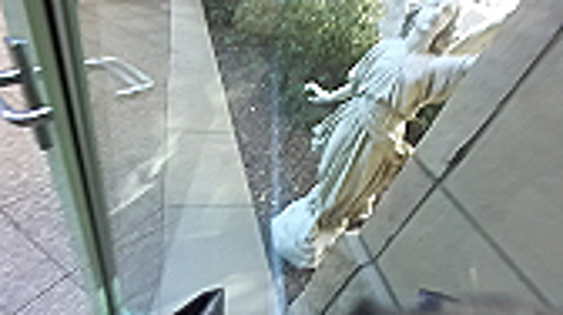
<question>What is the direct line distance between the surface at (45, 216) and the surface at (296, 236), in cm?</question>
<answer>approx. 114.8 cm</answer>
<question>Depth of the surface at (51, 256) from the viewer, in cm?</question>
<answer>approx. 128.3 cm</answer>
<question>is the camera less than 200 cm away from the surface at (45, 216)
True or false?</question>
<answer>true</answer>
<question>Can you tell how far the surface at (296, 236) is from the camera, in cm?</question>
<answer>approx. 138.5 cm</answer>
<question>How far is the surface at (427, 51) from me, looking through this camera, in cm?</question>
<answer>approx. 90.5 cm</answer>
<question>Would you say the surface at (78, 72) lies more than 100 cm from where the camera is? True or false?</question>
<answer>false</answer>
